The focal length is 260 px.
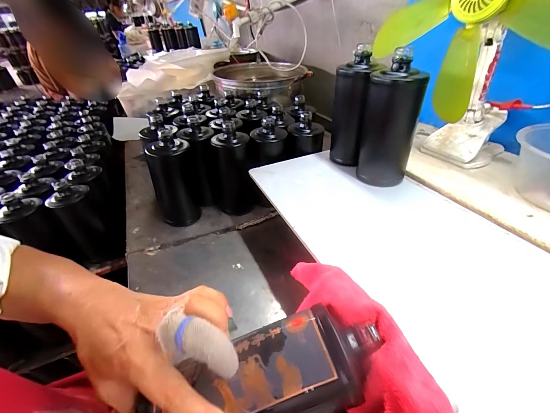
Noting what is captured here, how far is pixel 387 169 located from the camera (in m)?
0.444

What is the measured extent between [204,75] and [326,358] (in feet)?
3.254

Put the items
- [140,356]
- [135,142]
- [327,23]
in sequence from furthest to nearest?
[135,142]
[327,23]
[140,356]

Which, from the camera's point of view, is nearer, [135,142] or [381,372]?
[381,372]

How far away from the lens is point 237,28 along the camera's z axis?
813 millimetres

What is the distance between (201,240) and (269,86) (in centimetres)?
51.8

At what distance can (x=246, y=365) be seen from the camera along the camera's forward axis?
0.203m

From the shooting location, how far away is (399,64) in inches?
14.36

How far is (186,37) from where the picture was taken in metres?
1.757

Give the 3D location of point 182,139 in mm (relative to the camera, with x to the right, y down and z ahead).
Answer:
(-187, -137, 537)

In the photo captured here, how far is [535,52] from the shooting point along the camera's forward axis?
44.3cm

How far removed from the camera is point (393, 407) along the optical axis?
0.191 meters

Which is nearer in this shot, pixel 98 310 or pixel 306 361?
pixel 306 361

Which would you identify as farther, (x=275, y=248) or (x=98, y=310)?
(x=275, y=248)

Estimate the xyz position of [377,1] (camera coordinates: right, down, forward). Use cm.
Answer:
(26.9, -53.6, 69.4)

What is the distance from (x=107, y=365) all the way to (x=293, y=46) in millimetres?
1238

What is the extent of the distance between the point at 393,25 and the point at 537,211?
1.215 feet

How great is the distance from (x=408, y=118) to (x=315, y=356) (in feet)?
1.162

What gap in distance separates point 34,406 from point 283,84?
2.665 ft

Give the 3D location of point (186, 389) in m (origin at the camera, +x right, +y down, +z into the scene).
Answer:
(-0.062, 0.128, 0.185)

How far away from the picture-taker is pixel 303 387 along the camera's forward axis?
19.0 centimetres

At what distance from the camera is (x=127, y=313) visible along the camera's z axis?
22.1cm

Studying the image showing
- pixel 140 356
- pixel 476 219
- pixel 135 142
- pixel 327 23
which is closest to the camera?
pixel 140 356
